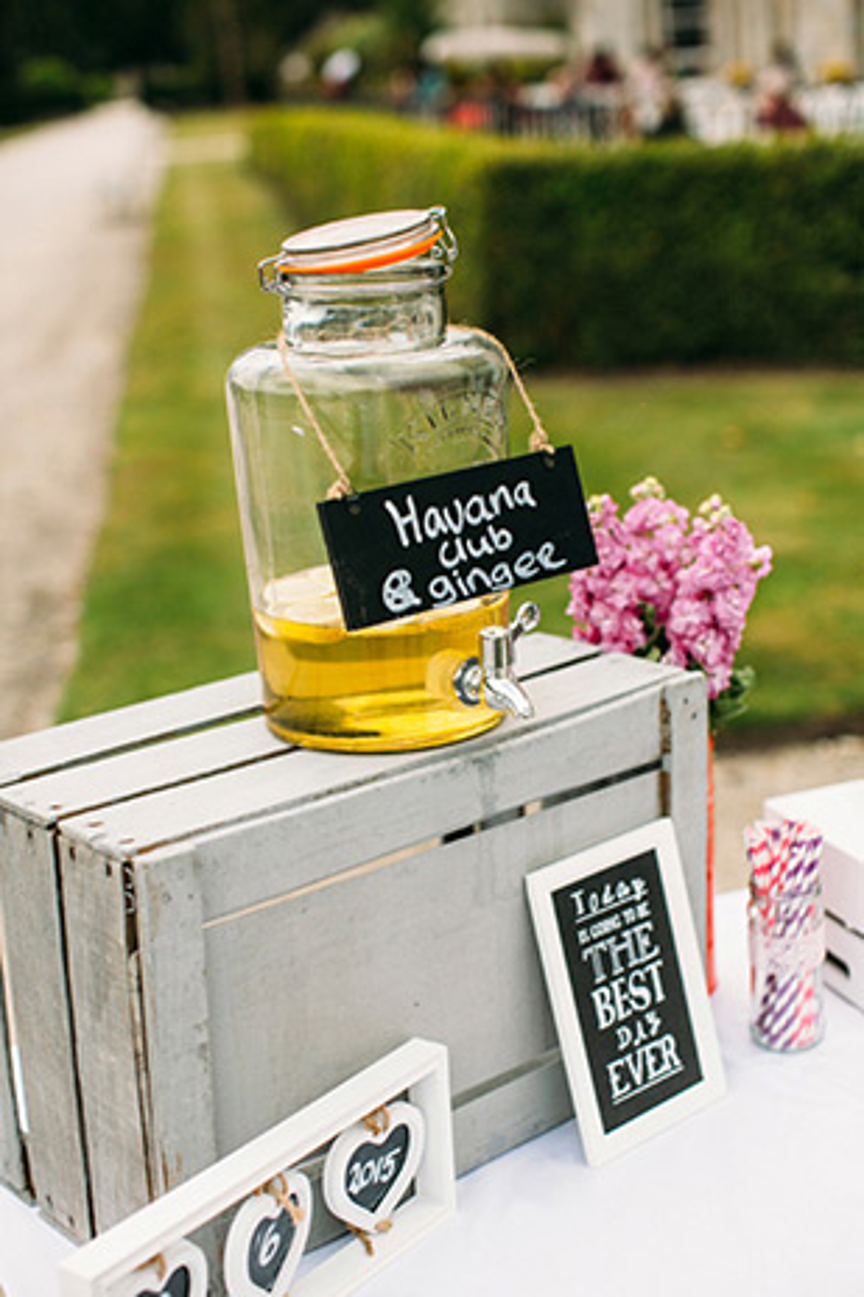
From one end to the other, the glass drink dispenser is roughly 1 ft.
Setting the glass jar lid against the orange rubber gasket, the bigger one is the glass jar lid.
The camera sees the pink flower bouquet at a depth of 6 ft.
